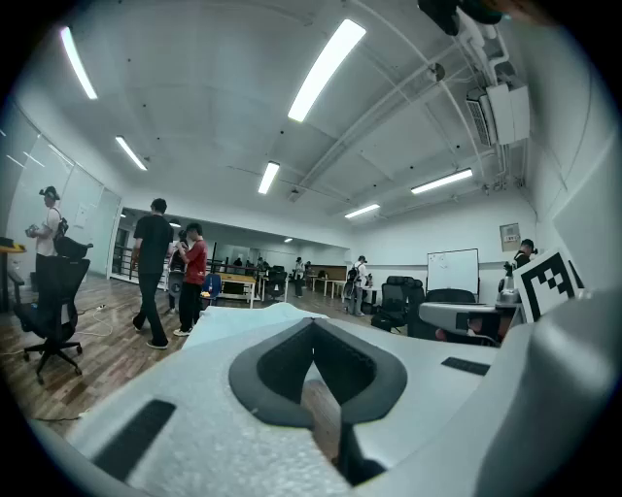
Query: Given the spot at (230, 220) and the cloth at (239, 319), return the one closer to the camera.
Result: The cloth at (239, 319).
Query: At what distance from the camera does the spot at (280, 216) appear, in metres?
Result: Approximately 4.568 metres.
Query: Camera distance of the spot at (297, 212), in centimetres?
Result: Approximately 485.7 centimetres.
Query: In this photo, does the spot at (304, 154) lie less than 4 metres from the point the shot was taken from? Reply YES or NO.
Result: YES.
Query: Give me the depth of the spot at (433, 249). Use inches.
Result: Approximately 123.5 inches.
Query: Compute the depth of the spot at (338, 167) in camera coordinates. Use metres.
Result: Approximately 3.029 metres.
